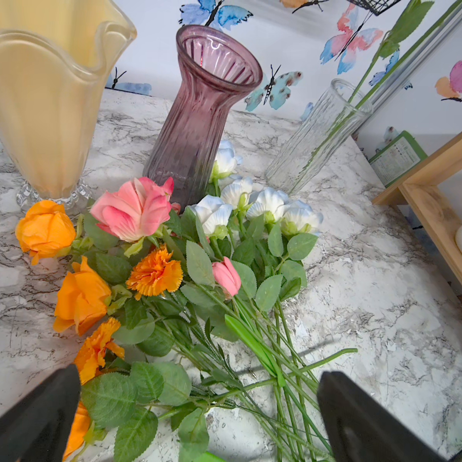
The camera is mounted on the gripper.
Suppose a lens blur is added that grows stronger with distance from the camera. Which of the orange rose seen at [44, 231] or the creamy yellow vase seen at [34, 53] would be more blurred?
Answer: the orange rose
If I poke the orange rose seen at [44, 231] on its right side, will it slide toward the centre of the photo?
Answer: no
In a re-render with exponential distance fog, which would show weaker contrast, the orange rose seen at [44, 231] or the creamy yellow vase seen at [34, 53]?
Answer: the orange rose
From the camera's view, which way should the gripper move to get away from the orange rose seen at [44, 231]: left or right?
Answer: right
